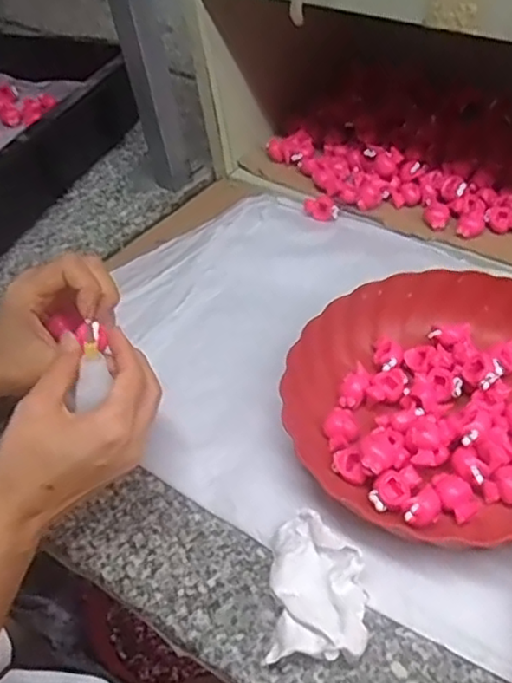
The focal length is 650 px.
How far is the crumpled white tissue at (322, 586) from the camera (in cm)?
40.0
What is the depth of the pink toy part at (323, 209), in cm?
68.4
